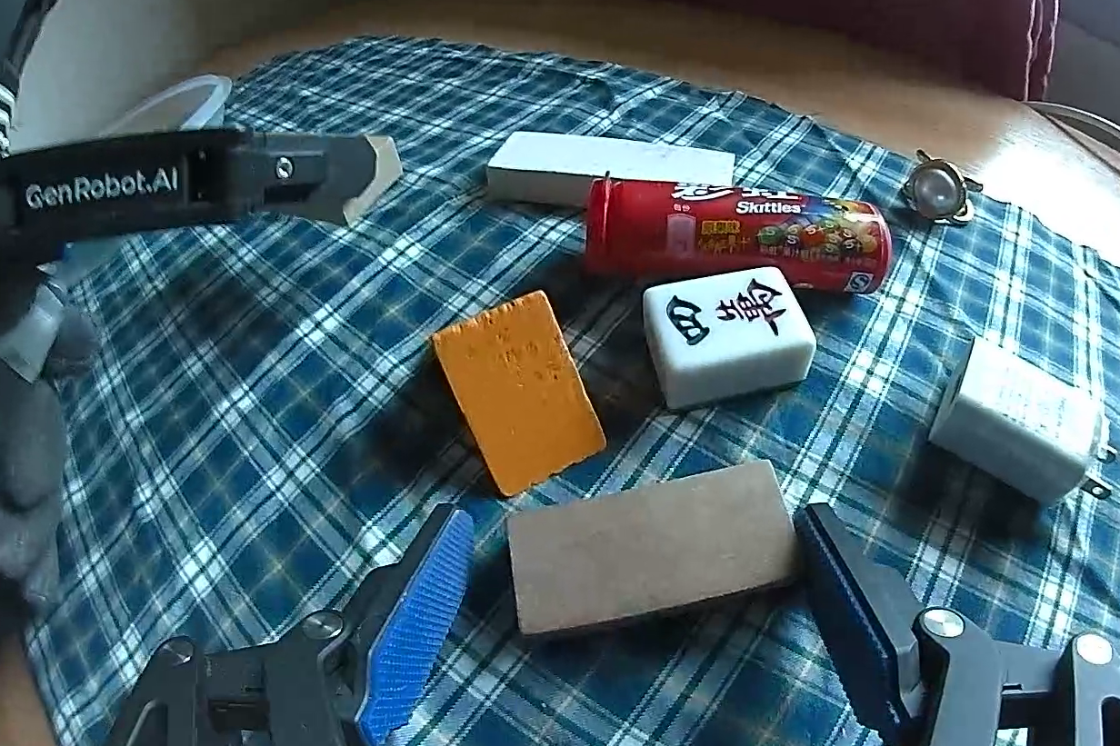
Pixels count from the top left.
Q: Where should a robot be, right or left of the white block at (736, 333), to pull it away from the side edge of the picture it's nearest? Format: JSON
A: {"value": "left"}
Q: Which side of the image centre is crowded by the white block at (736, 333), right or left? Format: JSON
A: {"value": "right"}
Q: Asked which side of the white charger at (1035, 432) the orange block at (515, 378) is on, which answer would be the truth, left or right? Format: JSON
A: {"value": "left"}
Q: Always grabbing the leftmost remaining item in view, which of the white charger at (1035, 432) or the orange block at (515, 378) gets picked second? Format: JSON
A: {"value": "the white charger"}
